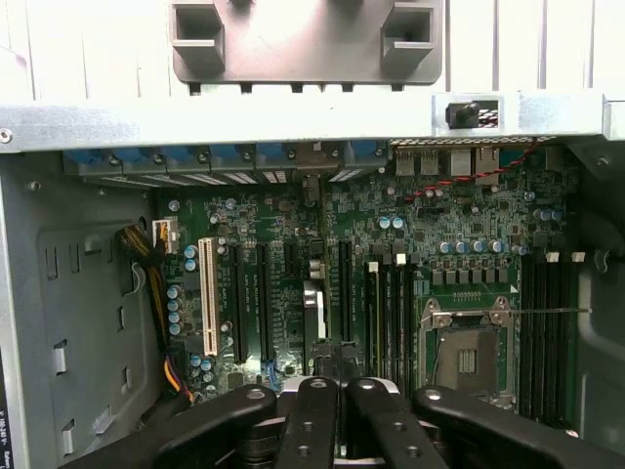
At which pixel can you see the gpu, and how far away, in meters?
(312, 299), 0.224 meters

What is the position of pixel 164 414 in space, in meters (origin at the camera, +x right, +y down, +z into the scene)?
(-0.089, 0.106, 0.231)

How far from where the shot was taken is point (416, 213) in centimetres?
29.3

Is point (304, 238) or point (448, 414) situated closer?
point (448, 414)

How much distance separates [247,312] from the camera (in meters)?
0.292

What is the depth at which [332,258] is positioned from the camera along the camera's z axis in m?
0.291

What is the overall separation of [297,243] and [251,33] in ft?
0.540

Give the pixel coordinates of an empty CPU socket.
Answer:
(465,358)

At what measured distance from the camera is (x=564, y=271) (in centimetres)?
29.8

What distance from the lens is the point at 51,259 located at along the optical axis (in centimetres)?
16.6

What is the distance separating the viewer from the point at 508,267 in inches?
11.76

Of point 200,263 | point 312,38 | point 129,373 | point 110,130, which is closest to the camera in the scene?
point 110,130

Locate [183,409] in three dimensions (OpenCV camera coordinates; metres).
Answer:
(-0.080, 0.106, 0.238)

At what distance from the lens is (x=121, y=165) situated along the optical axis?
17.5cm

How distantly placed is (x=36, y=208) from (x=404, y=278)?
23.4 centimetres

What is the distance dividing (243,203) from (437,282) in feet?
0.521

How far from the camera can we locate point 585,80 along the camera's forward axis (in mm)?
310

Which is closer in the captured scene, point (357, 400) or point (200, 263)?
point (357, 400)

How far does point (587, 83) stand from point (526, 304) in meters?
0.187
